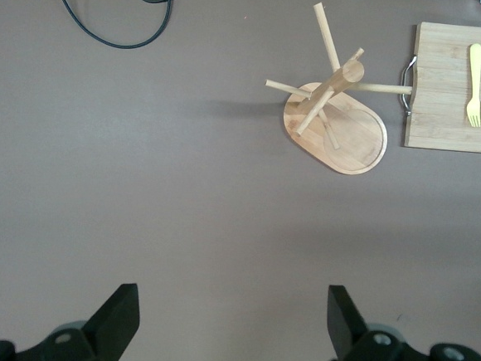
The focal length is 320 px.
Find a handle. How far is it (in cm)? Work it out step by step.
Position in the image: (476, 50)
Opposite edges: (475, 43), (475, 96)
Size in the image = 96 − 43 = 53 px
True size ≈ 10.1 cm
Depth = focal length × true size / size in the image = 320 × 10.1 / 53 = 61.0 cm
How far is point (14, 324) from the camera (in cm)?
65.3
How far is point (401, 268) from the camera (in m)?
0.669
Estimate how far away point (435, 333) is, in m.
0.683
